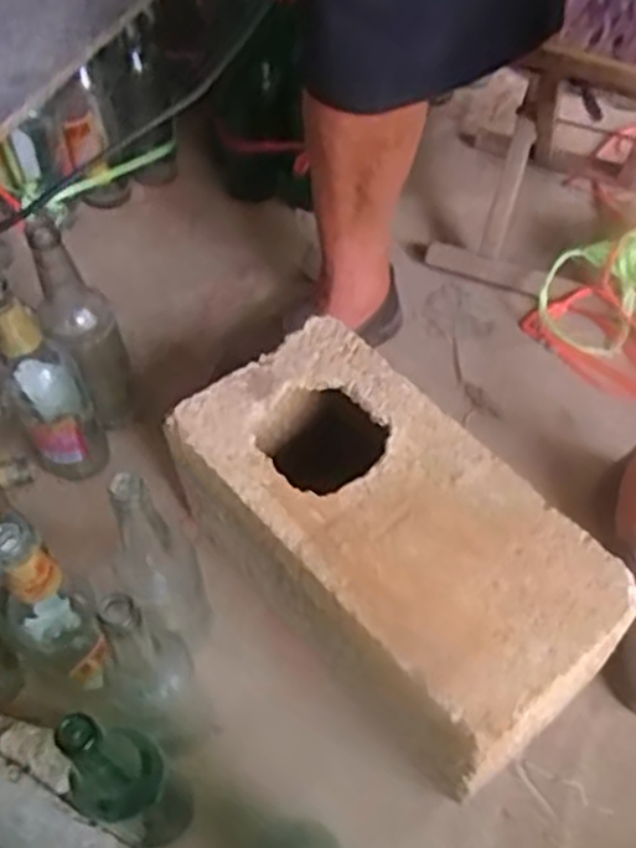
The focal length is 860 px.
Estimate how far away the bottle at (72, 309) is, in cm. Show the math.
Opposite edges: (24, 227), (132, 414)
Physical size ≈ 20.7 cm
Size in pixels = √((132 − 24)² + (414 − 227)²) = 216 px
Depth = focal length × physical size / size in pixels = 860 × 20.7 / 216 = 82.4 cm
